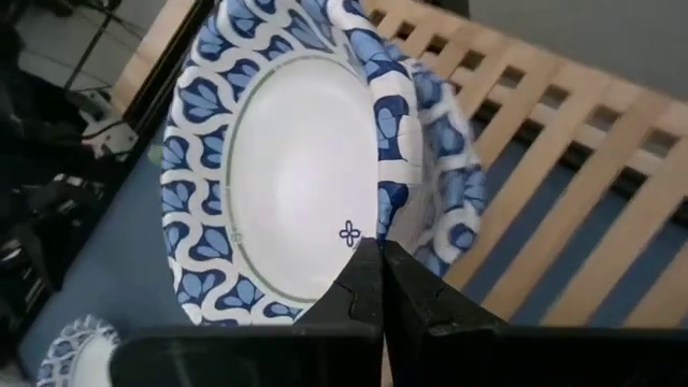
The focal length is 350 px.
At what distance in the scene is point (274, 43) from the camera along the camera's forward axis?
18.3 cm

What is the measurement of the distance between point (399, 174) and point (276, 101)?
0.111 meters

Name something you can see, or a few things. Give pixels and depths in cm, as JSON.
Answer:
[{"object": "patterned bowl", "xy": [285, 172], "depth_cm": 19.9}]

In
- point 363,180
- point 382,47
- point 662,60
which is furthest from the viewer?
point 662,60

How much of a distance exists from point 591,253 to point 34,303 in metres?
0.828

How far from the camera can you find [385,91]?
0.118m

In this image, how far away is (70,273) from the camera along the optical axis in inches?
24.06

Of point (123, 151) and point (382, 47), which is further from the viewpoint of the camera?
point (123, 151)

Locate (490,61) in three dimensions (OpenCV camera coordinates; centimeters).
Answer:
(9.6, -8.8, 22.7)

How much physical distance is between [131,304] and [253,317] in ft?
1.535

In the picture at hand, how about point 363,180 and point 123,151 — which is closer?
point 363,180

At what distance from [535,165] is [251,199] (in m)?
0.170

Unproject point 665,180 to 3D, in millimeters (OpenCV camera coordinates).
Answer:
(167, -8, 179)

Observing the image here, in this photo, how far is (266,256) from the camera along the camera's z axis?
0.198 meters

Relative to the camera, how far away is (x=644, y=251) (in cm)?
18.1

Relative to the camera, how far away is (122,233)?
58.1 centimetres

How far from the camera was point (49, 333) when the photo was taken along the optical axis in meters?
0.597

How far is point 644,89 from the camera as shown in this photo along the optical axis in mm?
188
